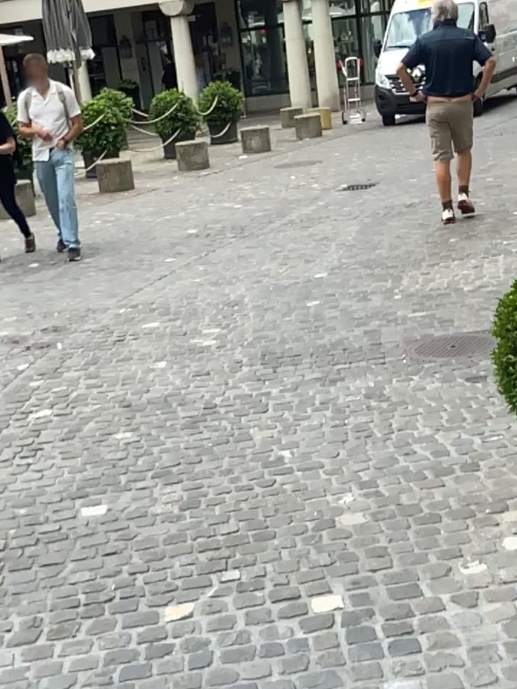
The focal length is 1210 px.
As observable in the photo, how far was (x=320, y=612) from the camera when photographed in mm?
3518

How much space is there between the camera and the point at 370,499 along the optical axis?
14.3 ft

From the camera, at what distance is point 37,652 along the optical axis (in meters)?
3.52

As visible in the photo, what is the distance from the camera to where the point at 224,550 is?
161 inches
